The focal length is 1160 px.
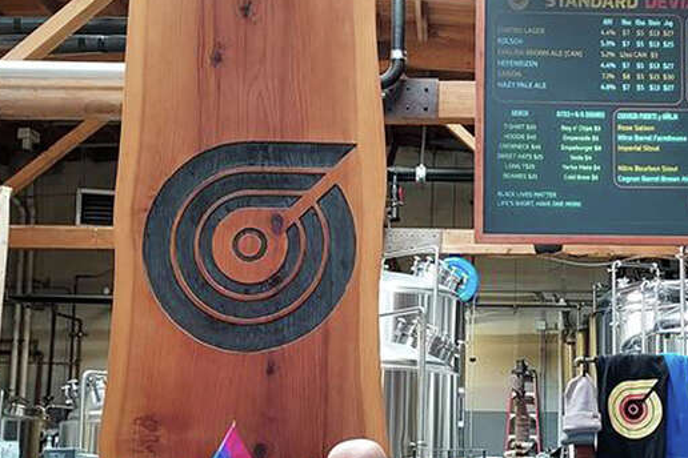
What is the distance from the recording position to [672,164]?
4521 mm

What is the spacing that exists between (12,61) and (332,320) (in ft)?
12.3

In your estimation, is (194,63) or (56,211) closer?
(194,63)

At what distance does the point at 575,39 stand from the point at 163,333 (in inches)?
79.5

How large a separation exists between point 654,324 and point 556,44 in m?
3.55

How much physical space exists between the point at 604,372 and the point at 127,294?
2352mm

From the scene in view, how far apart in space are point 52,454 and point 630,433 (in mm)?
2619

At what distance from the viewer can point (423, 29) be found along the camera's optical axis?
11541 mm

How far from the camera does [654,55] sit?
4658 mm

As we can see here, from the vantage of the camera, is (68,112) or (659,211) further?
(68,112)

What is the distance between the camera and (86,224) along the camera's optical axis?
1435 centimetres

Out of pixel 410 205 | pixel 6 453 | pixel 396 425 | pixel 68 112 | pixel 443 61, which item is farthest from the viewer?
pixel 410 205

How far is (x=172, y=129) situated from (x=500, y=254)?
9.92 metres

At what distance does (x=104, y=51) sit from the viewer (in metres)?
10.7

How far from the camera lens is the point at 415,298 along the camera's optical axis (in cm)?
1011

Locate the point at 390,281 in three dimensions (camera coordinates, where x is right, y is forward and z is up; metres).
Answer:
(0.40, 9.99, -0.45)

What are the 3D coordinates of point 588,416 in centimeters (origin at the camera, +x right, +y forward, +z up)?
(122, 564, -93)

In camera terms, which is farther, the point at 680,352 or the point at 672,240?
the point at 680,352

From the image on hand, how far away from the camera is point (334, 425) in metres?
4.45

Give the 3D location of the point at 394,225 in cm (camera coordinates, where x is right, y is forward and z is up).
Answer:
(59, 1345, 4)

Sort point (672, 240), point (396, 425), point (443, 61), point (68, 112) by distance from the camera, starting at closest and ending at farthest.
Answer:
point (672, 240) → point (68, 112) → point (396, 425) → point (443, 61)

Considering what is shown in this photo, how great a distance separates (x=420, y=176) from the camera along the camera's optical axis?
12202mm

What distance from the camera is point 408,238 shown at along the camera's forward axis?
10.9 meters
